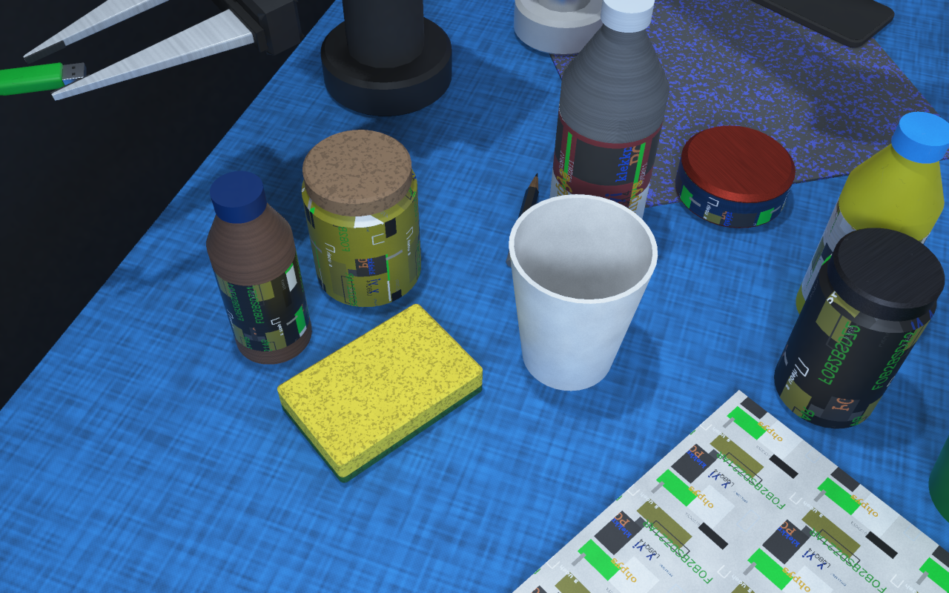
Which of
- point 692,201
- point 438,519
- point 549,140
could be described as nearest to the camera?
point 438,519

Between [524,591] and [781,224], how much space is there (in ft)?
1.176

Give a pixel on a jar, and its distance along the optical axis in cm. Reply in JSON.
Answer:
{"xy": [362, 217], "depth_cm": 57.7}

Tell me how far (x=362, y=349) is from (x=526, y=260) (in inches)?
4.71

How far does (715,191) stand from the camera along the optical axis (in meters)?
0.674

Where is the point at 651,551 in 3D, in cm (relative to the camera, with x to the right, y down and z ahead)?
(10.0, 14.4, 52.0)

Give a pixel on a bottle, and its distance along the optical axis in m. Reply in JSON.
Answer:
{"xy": [612, 110], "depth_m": 0.562}

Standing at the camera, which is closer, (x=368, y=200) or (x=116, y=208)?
(x=368, y=200)

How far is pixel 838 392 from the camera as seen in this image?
1.809 ft

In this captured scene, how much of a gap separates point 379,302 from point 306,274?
0.214 ft

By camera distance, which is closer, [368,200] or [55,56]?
[368,200]

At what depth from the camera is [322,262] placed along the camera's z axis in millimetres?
618

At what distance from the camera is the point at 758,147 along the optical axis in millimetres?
702

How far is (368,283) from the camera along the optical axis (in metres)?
0.619

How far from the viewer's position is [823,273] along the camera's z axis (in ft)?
1.731

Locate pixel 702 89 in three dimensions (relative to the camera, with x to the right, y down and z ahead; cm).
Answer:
(19.9, -18.0, 80.3)

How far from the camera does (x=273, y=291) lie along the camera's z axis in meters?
0.562

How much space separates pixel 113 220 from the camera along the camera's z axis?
78.6 cm

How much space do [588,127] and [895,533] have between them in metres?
0.299
